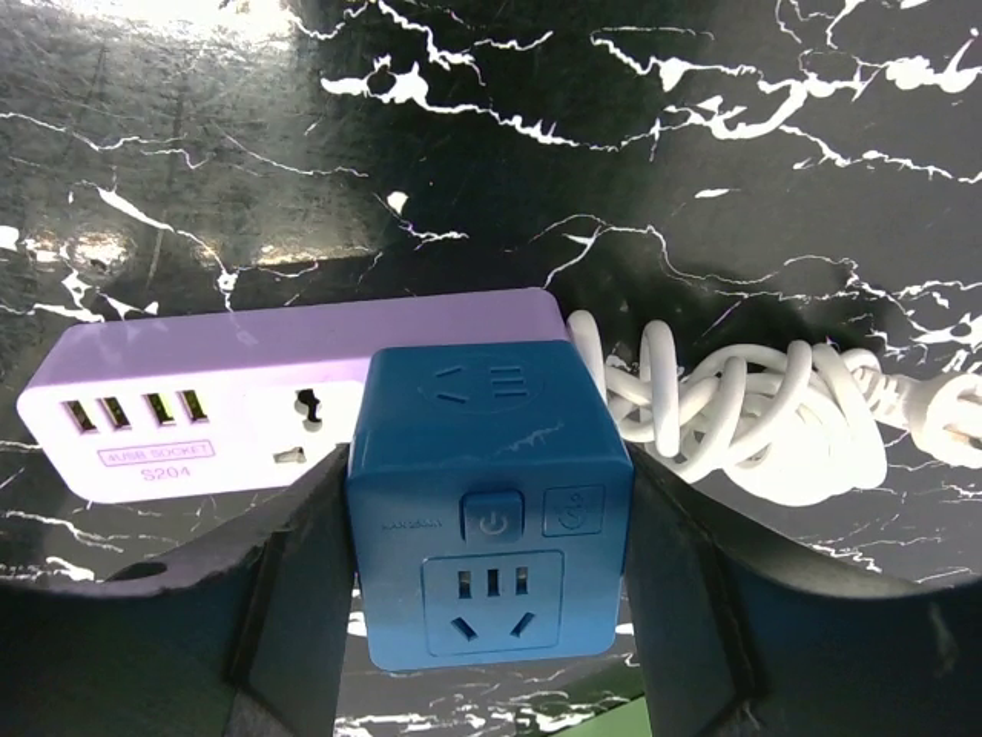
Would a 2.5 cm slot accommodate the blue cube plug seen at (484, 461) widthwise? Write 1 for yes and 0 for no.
0

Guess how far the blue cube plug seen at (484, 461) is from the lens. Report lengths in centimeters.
11.8

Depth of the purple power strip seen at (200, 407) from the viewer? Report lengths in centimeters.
17.6

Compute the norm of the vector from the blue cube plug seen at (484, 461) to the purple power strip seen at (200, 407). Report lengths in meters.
0.103

